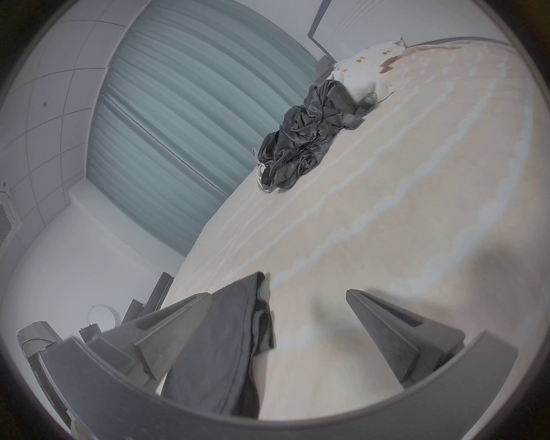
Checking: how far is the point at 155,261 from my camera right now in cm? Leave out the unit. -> 205.1
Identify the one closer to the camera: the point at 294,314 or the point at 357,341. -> point at 357,341
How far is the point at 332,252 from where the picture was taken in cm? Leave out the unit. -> 14.1
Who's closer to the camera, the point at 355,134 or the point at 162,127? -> point at 355,134
